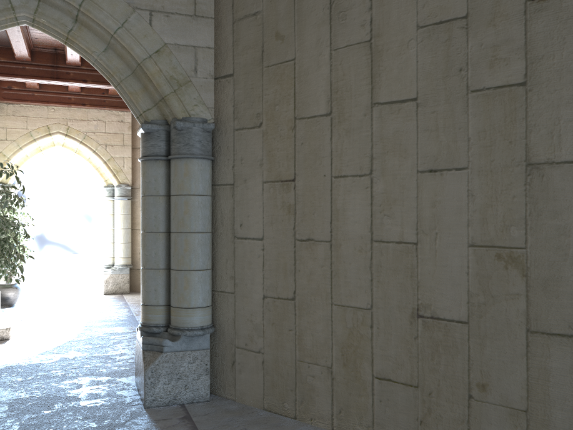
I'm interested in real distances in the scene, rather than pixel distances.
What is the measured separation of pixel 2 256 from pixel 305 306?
8.84ft

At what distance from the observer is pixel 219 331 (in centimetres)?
352

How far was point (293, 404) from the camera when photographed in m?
3.11

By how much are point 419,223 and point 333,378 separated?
0.96 m

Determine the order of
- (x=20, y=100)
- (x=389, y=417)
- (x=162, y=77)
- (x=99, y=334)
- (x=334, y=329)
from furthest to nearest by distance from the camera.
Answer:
(x=20, y=100), (x=99, y=334), (x=162, y=77), (x=334, y=329), (x=389, y=417)

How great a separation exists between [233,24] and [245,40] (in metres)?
0.16

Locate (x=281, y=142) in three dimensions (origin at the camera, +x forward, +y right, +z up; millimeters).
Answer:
(3202, -29, 415)

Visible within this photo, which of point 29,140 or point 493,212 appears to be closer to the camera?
point 493,212

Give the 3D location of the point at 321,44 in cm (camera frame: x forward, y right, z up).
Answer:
(302, 19, 92)

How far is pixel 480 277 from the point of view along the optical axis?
243 centimetres

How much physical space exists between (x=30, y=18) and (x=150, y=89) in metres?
0.80

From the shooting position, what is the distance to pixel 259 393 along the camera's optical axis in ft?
10.8

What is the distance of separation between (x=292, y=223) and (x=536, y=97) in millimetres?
1398

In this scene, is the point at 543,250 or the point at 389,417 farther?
the point at 389,417

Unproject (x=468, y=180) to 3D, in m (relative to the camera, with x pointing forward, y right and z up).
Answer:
(2.47, 0.80, 0.15)

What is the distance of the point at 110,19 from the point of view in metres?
3.27

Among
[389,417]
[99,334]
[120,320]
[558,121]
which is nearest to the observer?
[558,121]

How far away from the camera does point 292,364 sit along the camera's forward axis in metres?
3.12

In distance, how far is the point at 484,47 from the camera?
2440 millimetres

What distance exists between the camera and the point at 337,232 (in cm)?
293

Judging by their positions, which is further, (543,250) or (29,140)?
(29,140)

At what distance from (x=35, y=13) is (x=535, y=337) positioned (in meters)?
3.18

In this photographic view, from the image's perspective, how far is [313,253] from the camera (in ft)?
9.95
